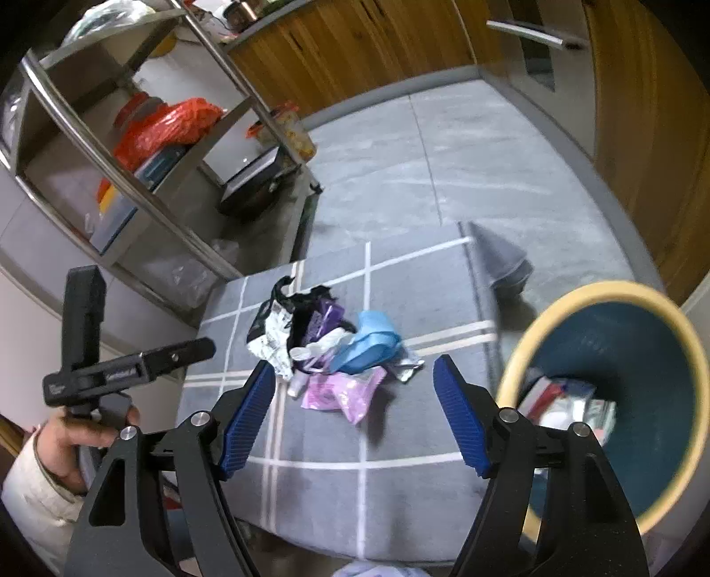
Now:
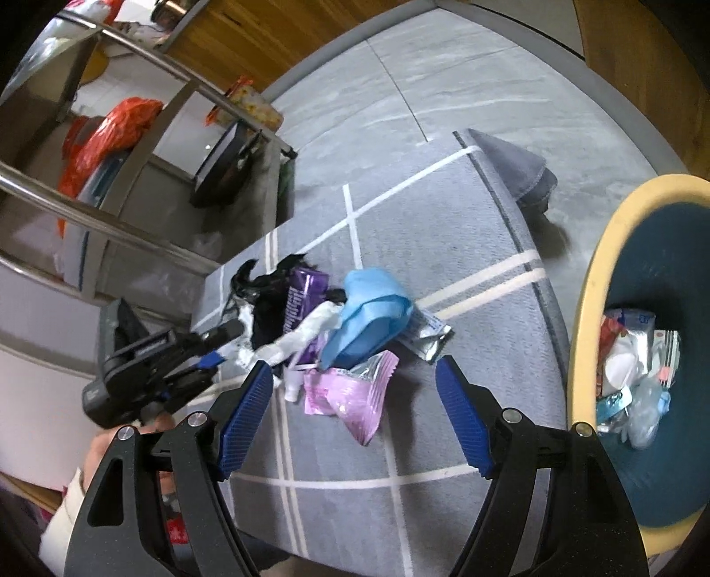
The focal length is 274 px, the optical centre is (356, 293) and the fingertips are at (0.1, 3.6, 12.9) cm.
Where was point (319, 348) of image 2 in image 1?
[326, 359]
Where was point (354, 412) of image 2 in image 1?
[351, 402]
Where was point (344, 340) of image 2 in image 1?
[351, 354]
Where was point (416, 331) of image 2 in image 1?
[399, 359]
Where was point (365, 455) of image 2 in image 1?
[343, 443]
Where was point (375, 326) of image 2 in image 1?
[375, 349]
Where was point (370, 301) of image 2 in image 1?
[376, 332]
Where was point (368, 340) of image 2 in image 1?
[366, 358]
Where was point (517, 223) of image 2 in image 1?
[485, 300]
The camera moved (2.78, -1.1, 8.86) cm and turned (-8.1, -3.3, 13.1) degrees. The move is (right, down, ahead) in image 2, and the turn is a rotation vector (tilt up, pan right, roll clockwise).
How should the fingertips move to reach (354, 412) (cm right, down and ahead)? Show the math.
In image 1: (351, 402)
Lens distortion: small
Without the rotation = (351, 402) rotated by (8.1, 3.3, -13.1) degrees = (386, 356)
Parallax in y = 356 - 412 = -56 px
Pixels from centre = 356 - 293 = 63 px
Depth = (focal length * move down - pixels from centre * move ahead) / parallax = (274 * (-1.1) - 63 * 8.86) / (-56) = (-301.4 - 558.18) / (-56) = -859.58 / (-56) = 15.3 cm
Right of the camera ~ -0.1 cm
Down from the camera ~ 7.1 cm
Offset = (right, down, depth) - fingertips = (-0.1, 7.1, 15.3) - (0.1, 3.6, 12.9) = (-0.2, 3.5, 2.4) cm
Between the fingers? no
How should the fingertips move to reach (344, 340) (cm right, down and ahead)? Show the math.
In image 1: (351, 354)
Lens distortion: small
Without the rotation = (351, 354) rotated by (8.1, 3.3, -13.1) degrees = (376, 312)
Parallax in x = 376 - 344 = 32 px
Pixels from centre = 376 - 356 = 20 px
Depth = (focal length * move right - pixels from centre * move ahead) / parallax = (274 * 2.78 - 20 * 8.86) / 32 = (761.72 - 177.2) / 32 = 584.52 / 32 = 18.3 cm
Right of the camera = (x - centre x) * depth / focal length = (344 - 356) * 18.3 / 274 = -0.8 cm
Down from the camera = (y - centre y) * depth / focal length = (340 - 293) * 18.3 / 274 = 3.1 cm
Offset = (right, down, depth) - fingertips = (-0.8, 3.1, 18.3) - (0.1, 3.6, 12.9) = (-0.9, -0.5, 5.4) cm
Between the fingers? no
